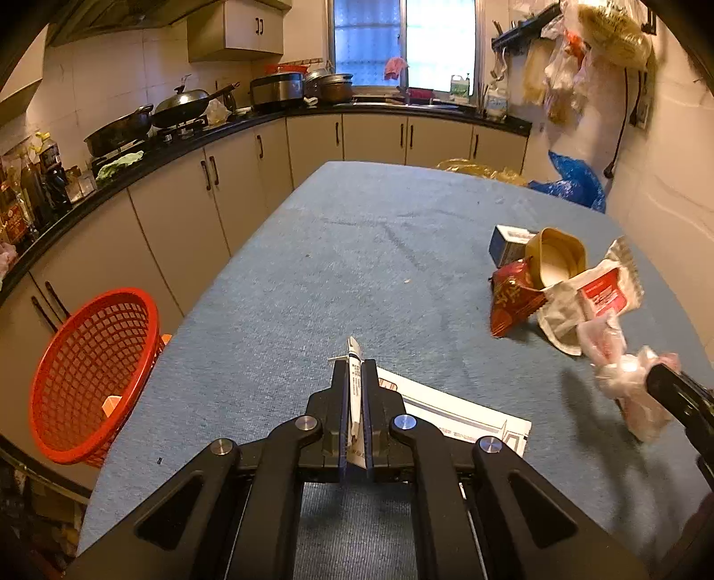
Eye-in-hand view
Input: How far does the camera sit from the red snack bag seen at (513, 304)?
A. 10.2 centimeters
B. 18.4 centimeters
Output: B. 18.4 centimeters
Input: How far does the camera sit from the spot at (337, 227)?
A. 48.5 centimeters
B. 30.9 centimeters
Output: B. 30.9 centimeters
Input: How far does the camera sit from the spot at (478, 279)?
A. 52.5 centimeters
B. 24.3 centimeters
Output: B. 24.3 centimeters
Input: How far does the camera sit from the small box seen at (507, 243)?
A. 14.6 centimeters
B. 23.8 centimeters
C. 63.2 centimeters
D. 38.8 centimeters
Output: B. 23.8 centimeters
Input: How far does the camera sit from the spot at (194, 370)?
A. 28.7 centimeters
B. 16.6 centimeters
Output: B. 16.6 centimeters
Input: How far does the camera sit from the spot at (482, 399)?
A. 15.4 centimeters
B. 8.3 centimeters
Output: A. 15.4 centimeters
